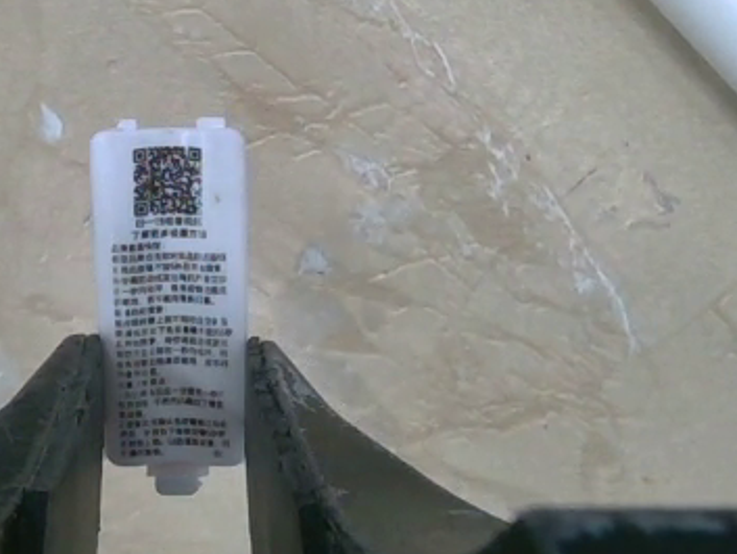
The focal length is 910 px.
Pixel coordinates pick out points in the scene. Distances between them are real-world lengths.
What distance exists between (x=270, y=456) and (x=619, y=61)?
160 millimetres

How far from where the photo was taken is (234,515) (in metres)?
0.25

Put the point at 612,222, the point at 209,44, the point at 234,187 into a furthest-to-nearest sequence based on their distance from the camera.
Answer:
the point at 612,222 > the point at 209,44 > the point at 234,187

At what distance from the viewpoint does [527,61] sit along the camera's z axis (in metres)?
0.23

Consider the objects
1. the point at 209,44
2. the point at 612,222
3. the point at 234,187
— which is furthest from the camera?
the point at 612,222

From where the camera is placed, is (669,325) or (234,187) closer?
(234,187)

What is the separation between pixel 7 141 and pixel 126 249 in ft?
0.34

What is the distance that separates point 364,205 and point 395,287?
0.075ft

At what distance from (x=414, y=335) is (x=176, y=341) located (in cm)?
10.9

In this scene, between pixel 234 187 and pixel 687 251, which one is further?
pixel 687 251

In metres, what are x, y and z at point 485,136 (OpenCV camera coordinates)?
(0.028, -0.035, 0.231)

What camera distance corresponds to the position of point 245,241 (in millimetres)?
139

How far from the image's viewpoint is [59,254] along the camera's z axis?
22.9cm

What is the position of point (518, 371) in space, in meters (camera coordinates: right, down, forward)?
(0.037, 0.024, 0.248)

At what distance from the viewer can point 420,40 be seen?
223 millimetres

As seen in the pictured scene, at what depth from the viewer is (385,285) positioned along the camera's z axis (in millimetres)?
239

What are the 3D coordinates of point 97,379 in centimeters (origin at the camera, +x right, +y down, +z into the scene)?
(-3.6, 1.4, 11.9)

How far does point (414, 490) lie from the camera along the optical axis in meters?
0.09

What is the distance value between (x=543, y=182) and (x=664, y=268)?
37mm

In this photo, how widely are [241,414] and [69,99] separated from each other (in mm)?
113

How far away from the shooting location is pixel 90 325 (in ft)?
0.77

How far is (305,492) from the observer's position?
0.08m

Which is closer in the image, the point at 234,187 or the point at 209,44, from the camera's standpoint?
the point at 234,187
